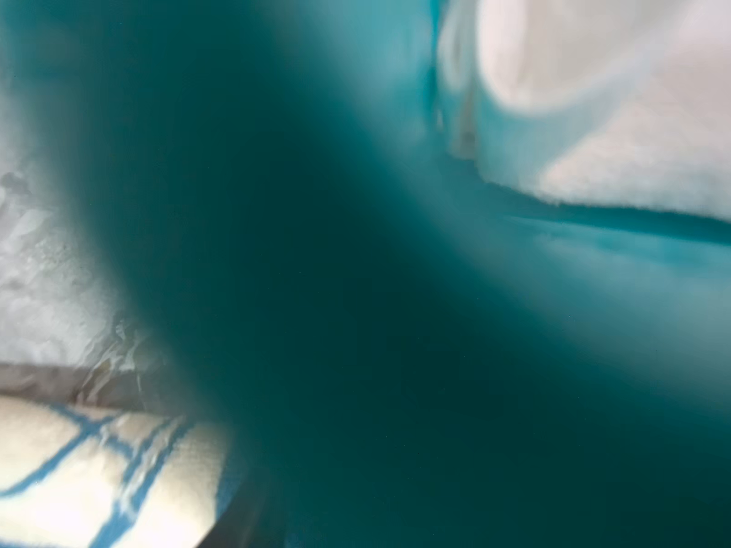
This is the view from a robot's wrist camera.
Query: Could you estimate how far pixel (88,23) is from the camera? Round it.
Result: 5 inches
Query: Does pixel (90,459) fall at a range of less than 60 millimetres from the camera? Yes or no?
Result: No
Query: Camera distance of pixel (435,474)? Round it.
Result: 3 inches
